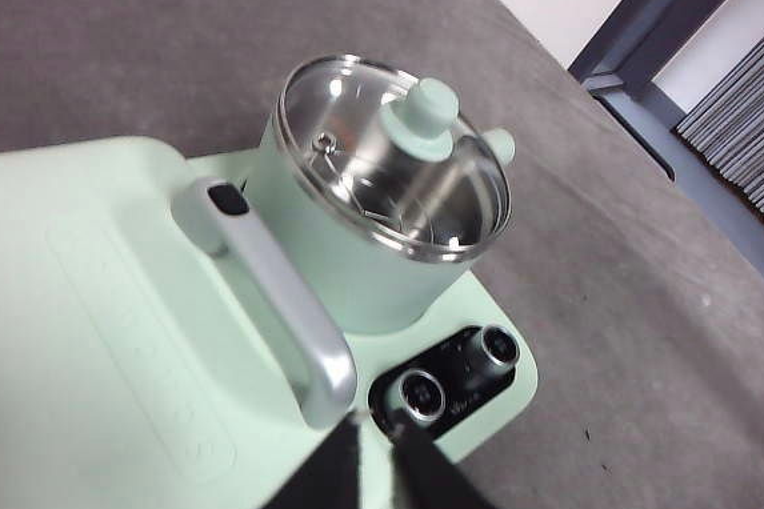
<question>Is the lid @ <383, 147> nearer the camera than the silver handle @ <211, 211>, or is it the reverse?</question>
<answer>the silver handle</answer>
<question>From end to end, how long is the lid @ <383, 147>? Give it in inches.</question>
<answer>about 6.1 inches</answer>
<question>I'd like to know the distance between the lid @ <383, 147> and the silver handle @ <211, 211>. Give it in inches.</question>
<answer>about 4.2 inches</answer>
